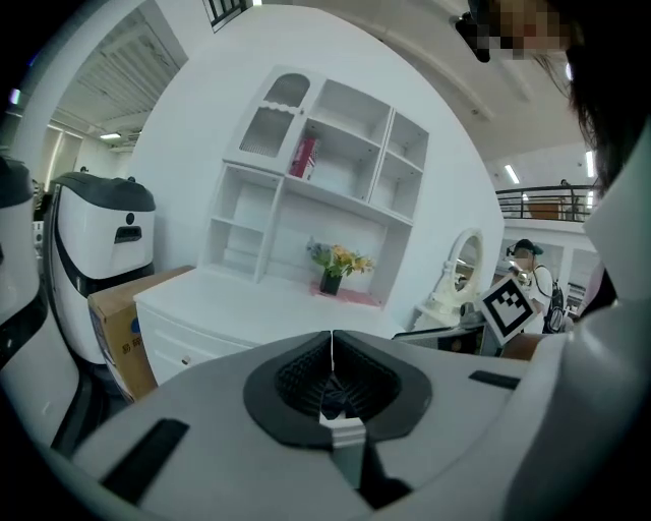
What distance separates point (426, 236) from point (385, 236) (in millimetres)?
396

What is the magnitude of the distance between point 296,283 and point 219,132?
1062mm

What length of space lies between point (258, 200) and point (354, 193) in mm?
567

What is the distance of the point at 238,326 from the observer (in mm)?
364

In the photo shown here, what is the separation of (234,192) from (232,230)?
0.221 m

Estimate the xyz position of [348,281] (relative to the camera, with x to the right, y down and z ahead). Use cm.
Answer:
(13.9, 15.0, 100.4)

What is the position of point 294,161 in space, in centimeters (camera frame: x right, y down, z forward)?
(-16.1, -47.6, 66.6)

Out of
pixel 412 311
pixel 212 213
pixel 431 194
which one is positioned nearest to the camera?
pixel 212 213

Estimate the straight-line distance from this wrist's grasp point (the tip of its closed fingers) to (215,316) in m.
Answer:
0.416

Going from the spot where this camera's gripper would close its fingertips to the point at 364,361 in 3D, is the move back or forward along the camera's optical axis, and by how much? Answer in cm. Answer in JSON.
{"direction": "back", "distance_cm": 3.7}

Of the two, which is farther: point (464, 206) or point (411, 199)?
point (464, 206)

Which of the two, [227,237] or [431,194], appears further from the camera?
[431,194]

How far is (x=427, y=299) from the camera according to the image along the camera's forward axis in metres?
1.203

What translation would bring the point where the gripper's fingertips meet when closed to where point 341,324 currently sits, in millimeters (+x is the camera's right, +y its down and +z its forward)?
(45, 200, 455)

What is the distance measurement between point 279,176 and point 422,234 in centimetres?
106.2

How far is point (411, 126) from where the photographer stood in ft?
2.288

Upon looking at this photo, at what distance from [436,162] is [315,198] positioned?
1.073m

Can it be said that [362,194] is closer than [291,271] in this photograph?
Yes

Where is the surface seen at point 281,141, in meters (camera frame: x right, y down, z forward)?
(-0.206, -0.520, 0.570)

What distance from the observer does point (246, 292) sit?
55.9cm

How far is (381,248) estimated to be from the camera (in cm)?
100.2

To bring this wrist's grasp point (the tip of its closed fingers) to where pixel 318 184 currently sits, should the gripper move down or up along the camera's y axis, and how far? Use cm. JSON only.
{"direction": "up", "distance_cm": 38.7}

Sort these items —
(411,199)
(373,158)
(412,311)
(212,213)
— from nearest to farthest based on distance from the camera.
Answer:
(212,213) < (373,158) < (411,199) < (412,311)

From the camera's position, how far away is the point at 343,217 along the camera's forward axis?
3.025 ft

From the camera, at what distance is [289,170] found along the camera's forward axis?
64.8 centimetres

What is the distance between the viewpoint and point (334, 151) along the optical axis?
80.3 centimetres

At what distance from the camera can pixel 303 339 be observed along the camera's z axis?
0.093m
